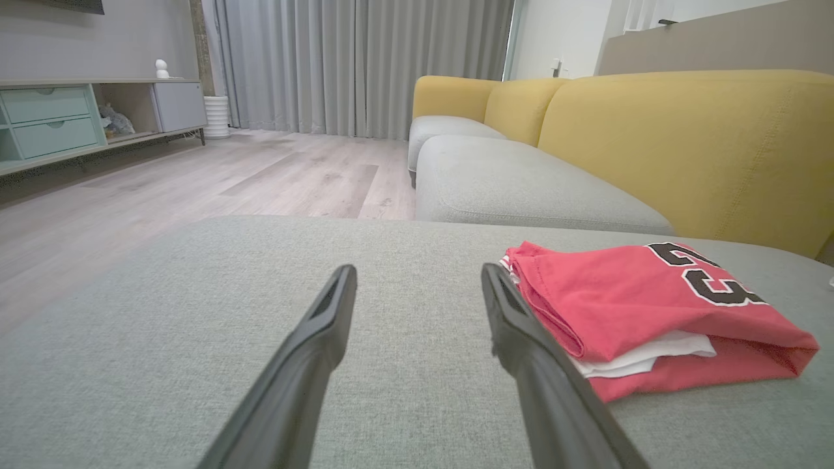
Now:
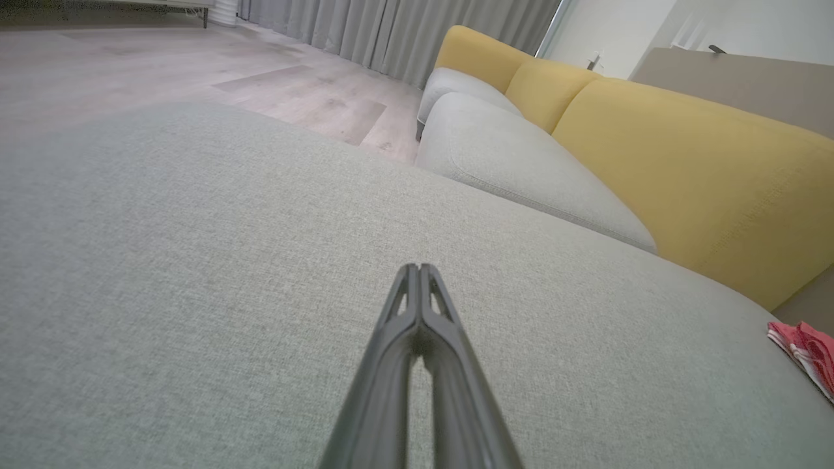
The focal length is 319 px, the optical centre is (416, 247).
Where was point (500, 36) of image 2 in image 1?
[465, 73]
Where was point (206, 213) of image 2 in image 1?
[218, 324]
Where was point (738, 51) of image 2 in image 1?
[688, 17]
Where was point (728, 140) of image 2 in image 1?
[704, 103]
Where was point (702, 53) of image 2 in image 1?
[654, 30]
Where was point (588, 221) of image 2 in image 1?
[592, 221]
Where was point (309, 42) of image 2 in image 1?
[297, 130]
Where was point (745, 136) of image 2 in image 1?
[719, 94]
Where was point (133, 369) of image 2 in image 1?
out of view
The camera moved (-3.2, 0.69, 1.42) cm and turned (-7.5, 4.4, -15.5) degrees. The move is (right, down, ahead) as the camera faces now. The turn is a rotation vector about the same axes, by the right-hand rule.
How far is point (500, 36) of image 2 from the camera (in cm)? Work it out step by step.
Match in image 1: (465, 73)
Lens distortion: small
Corrected for the turn = (465, 73) rotated by (7.5, -4.4, 15.5) degrees = (497, 36)
Shift in x = 497 − 500 = -3 px, too small to triangulate
Estimated depth ≈ 309.2 cm
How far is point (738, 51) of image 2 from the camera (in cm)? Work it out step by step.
Match in image 1: (688, 17)
Lens distortion: too large to triangulate
Estimated depth ≈ 132.4 cm
